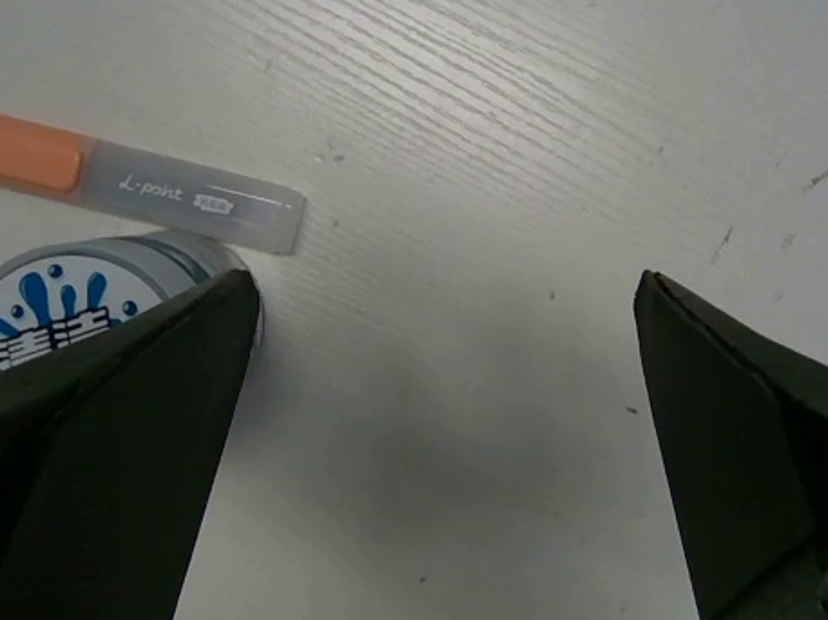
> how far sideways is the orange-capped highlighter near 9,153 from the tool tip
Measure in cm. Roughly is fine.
left by 15 cm
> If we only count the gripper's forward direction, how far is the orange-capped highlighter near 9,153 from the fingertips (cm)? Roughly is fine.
8 cm
